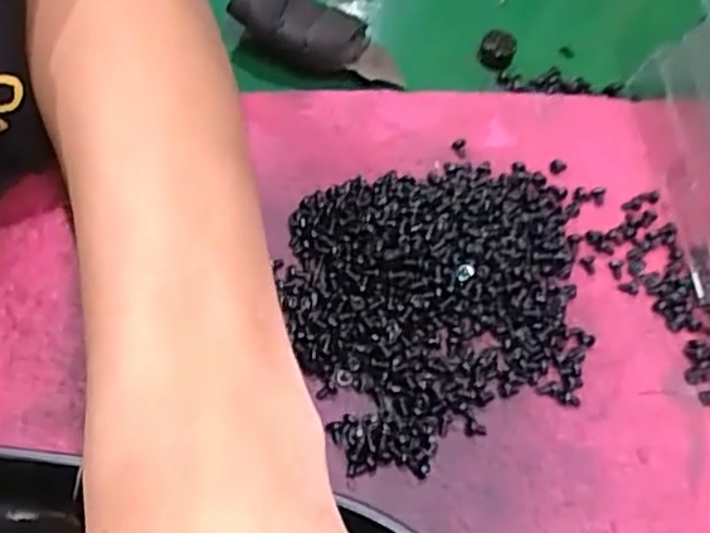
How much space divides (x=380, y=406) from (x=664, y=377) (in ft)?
0.304

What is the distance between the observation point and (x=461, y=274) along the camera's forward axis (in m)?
0.254

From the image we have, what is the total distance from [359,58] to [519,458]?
0.527 feet

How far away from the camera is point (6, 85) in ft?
0.741

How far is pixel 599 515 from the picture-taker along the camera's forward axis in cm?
23.5

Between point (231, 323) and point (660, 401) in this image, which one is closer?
point (231, 323)

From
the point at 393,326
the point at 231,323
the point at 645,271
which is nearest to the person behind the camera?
the point at 231,323

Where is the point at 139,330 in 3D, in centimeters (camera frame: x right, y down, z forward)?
(-4.6, 1.3, 15.9)

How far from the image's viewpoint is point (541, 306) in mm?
262

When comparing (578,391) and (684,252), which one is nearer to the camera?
(578,391)

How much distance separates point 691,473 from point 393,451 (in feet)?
0.296

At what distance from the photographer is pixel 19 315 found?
236 millimetres

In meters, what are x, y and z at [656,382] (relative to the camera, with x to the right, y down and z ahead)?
(0.094, 0.037, 0.260)

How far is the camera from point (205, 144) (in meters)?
0.195

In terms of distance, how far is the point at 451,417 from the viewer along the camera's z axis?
0.241 meters

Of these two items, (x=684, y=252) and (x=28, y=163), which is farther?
(x=684, y=252)

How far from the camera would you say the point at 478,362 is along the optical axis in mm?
250

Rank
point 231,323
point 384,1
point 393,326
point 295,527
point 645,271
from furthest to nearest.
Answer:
point 384,1, point 645,271, point 393,326, point 231,323, point 295,527

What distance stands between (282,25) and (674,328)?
0.175m

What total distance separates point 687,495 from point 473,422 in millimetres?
65

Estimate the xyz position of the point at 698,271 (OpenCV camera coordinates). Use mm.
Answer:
(116, 1, 283)

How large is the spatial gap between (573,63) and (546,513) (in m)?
0.188

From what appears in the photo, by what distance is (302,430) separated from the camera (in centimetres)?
16.6
